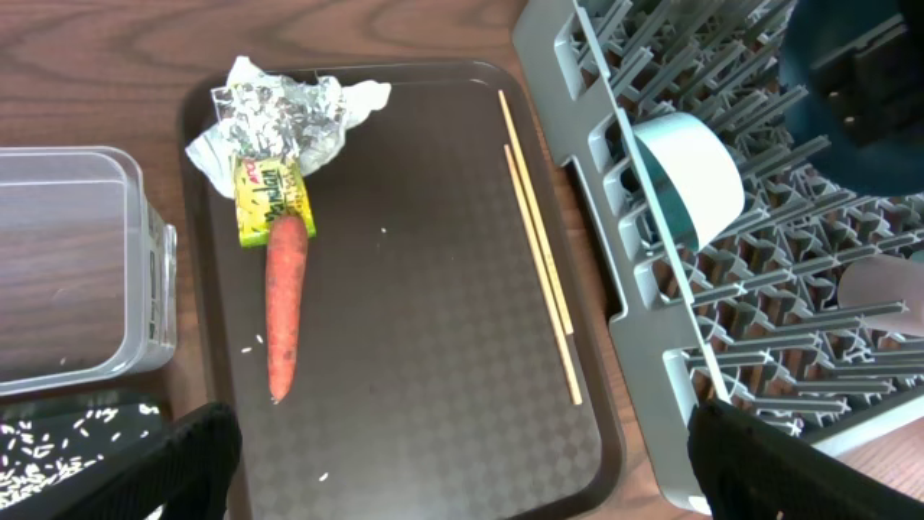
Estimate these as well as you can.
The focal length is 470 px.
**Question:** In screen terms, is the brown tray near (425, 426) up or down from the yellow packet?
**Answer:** down

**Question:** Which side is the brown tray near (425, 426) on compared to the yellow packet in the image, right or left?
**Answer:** right

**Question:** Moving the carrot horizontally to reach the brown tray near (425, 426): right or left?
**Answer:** right

